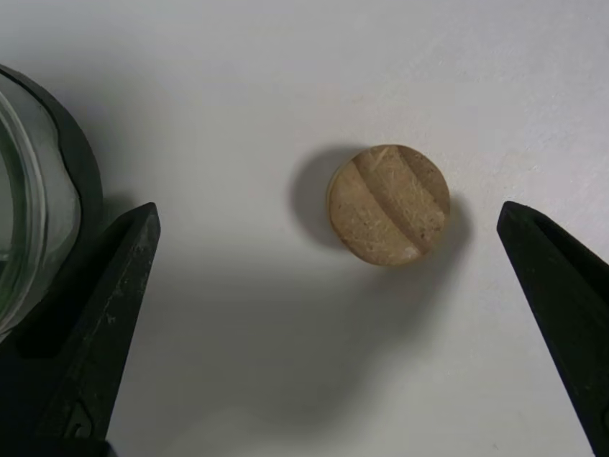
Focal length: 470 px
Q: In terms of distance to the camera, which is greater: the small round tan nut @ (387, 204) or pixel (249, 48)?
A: pixel (249, 48)
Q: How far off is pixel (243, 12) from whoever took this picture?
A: 145 mm
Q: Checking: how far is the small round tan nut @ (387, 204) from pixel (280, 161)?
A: 41 mm
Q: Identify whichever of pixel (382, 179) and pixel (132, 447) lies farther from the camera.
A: pixel (132, 447)
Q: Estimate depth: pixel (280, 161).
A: 149 mm
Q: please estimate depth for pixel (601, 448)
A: 85 mm
